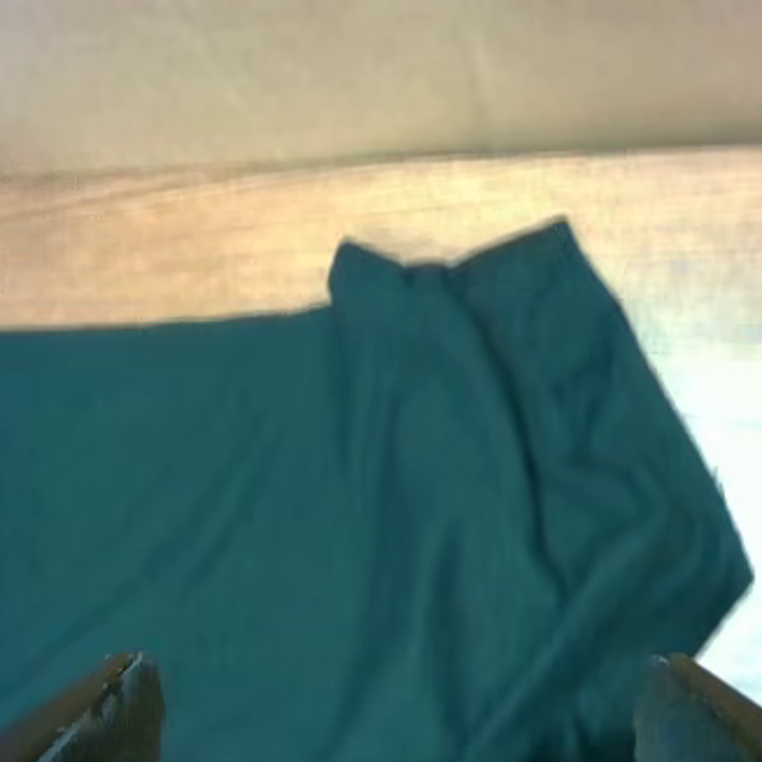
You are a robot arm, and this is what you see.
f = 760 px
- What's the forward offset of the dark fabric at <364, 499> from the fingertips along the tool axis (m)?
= 0.298
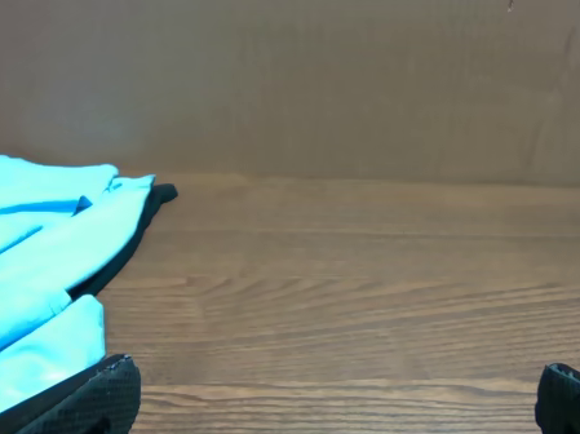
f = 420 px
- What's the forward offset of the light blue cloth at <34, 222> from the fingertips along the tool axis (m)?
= 0.287
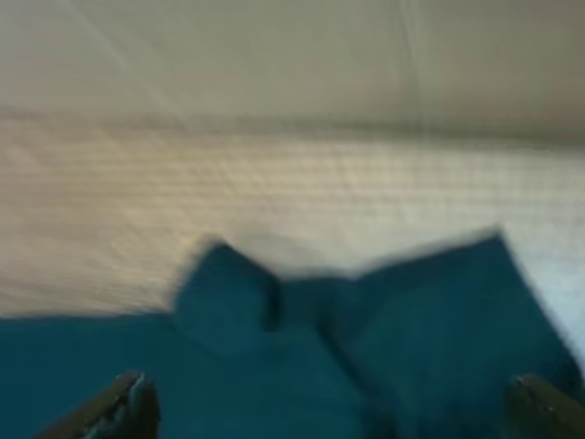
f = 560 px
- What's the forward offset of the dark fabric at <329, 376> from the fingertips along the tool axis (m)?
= 0.120
